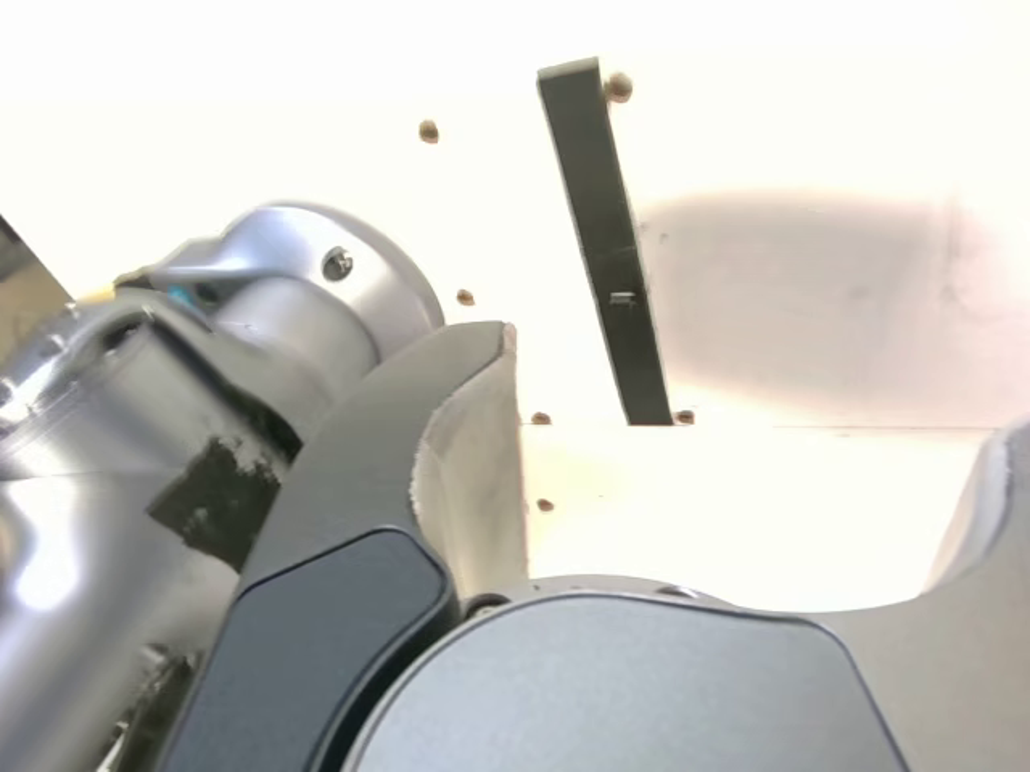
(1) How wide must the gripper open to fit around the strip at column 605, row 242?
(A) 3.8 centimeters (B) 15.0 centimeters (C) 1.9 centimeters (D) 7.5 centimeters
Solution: C
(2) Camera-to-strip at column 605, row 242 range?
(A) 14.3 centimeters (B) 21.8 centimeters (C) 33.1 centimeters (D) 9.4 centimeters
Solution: B
